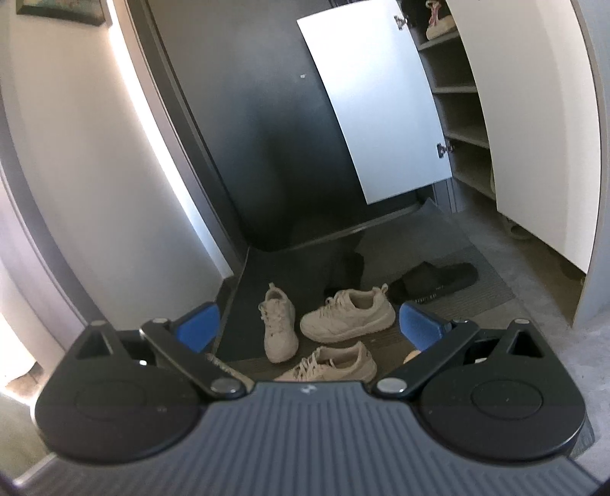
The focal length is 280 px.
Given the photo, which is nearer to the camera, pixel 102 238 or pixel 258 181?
pixel 102 238

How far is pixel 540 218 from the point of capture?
0.528 m

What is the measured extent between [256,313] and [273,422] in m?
1.057

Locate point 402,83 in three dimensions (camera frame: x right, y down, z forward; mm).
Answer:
(343, -585, 908)

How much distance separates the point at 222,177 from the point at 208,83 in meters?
0.464

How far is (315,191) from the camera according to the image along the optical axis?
131.8 centimetres

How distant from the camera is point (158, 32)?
0.966 m

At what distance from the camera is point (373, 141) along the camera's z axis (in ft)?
3.348

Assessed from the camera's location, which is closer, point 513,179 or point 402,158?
point 513,179

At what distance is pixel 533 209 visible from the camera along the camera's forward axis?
54.6cm

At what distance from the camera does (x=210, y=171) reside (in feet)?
4.032

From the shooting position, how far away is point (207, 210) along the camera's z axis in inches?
45.05

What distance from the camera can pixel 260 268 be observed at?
1.343 m

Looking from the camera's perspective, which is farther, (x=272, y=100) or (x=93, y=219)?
(x=272, y=100)

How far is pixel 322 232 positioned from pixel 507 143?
3.189 feet

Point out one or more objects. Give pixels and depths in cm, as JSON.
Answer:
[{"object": "shoe cabinet", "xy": [458, 115], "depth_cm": 94.0}, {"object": "black slide sandal", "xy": [439, 284], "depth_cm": 76.7}]

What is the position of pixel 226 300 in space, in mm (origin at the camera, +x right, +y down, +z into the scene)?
(-374, 269, 1203)

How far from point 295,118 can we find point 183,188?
573 mm
